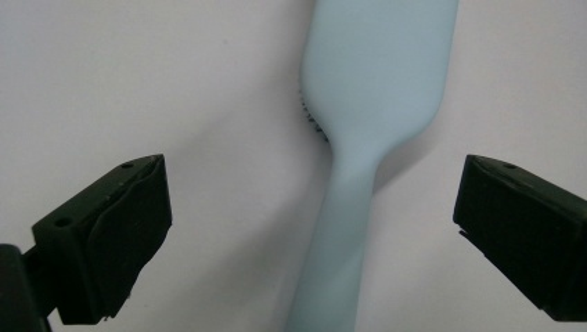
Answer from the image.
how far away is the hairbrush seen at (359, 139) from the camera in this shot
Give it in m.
about 0.138m

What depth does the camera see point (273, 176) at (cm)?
about 16.2cm

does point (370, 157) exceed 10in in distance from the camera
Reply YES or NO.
NO

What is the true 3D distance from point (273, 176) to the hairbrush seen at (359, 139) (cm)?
about 5.1cm

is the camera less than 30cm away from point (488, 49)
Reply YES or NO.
YES

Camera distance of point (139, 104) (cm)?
about 16.6cm

